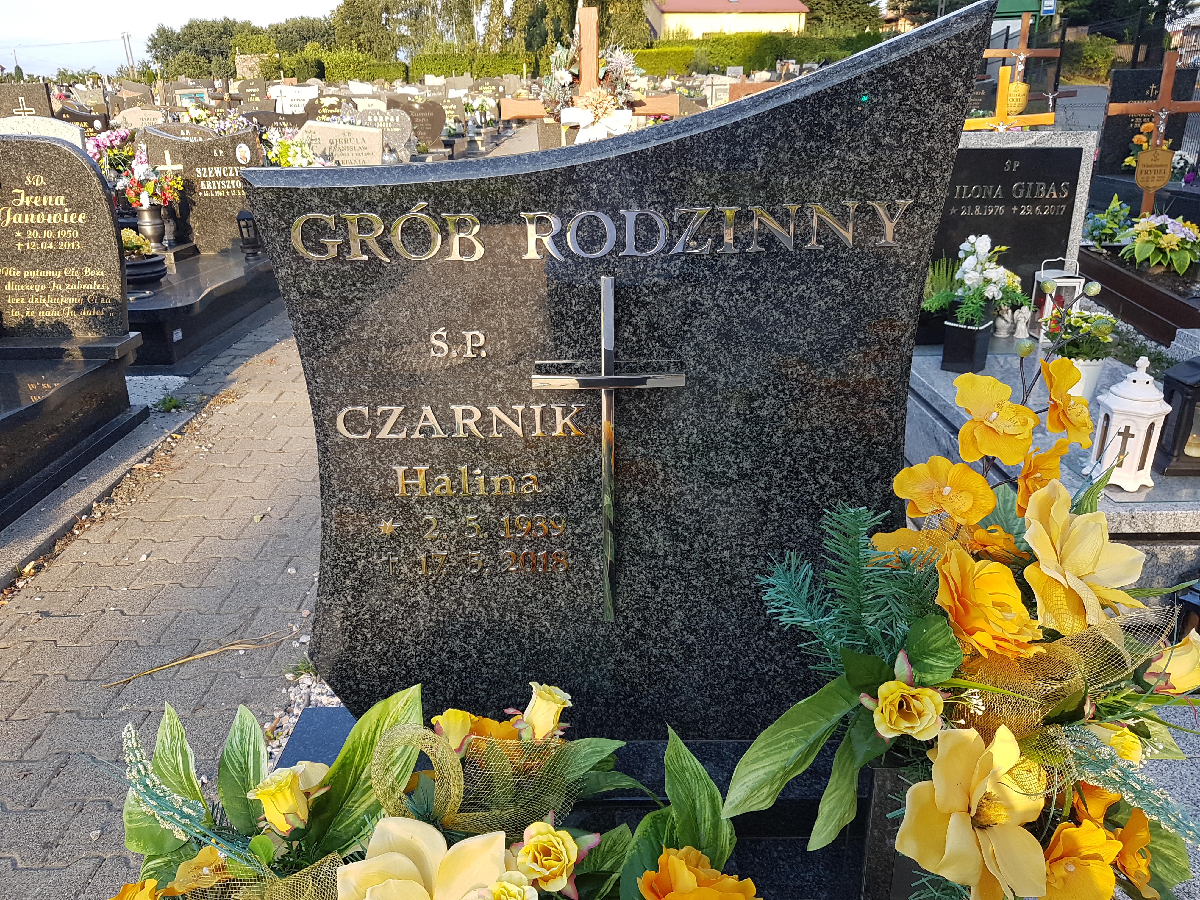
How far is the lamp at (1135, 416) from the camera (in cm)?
208.9
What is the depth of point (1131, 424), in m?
2.022
